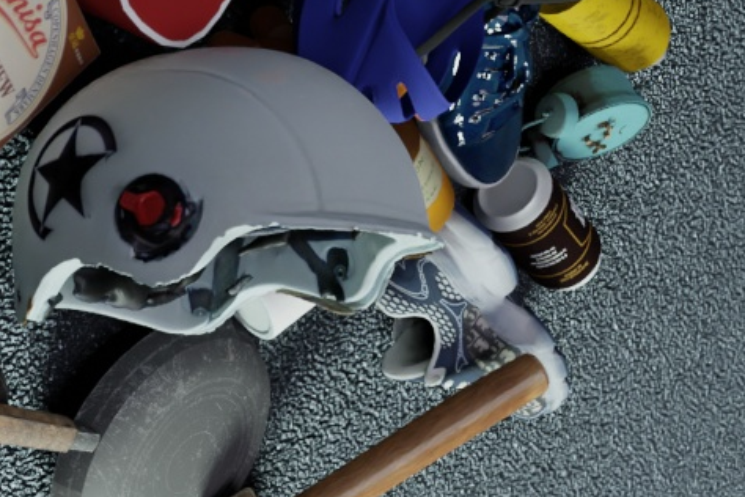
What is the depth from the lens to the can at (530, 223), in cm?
123.5
